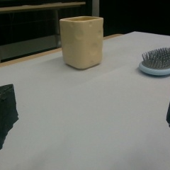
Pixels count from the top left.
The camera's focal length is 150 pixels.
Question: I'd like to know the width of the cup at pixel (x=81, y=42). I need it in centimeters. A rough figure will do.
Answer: 10 cm.

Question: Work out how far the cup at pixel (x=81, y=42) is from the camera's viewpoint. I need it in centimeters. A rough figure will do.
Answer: 34 cm.

